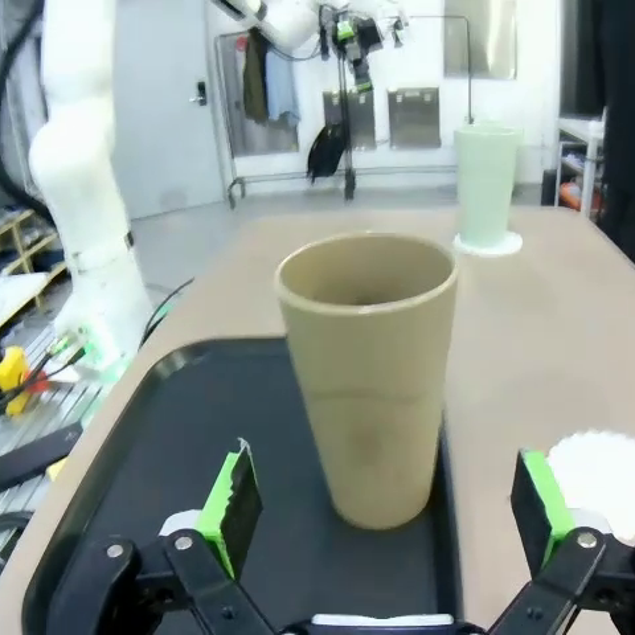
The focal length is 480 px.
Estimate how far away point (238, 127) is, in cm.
364.8
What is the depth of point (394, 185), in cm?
392.3
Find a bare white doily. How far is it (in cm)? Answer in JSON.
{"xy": [610, 479], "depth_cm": 29.6}
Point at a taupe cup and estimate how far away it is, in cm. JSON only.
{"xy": [369, 376], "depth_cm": 20.3}
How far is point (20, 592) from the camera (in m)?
0.216
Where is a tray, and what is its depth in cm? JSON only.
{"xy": [177, 451], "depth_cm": 33.3}
